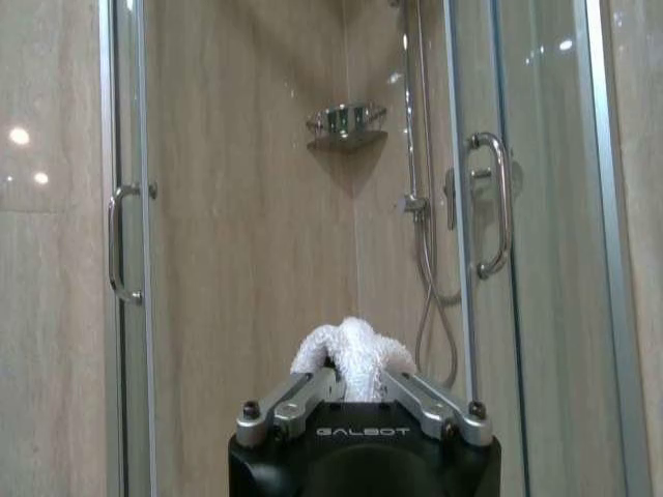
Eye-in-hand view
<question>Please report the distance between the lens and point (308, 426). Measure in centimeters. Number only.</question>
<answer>13.6</answer>
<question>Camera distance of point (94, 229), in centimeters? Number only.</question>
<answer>94.4</answer>
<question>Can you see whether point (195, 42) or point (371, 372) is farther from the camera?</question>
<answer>point (195, 42)</answer>
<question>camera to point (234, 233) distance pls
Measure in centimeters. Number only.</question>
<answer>116.4</answer>
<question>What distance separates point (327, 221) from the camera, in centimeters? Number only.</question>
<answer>137.6</answer>
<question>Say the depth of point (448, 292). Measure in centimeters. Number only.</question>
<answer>107.6</answer>
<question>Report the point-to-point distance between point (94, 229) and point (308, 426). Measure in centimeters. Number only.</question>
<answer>105.1</answer>
